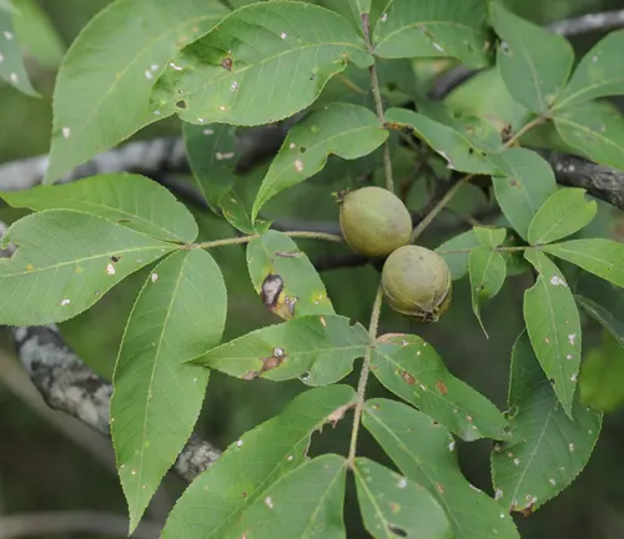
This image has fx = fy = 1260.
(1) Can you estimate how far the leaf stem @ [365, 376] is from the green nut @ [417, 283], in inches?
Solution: Around 1.6 inches.
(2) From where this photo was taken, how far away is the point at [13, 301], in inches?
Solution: Around 16.6 inches.
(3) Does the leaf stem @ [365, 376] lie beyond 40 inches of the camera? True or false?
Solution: False.
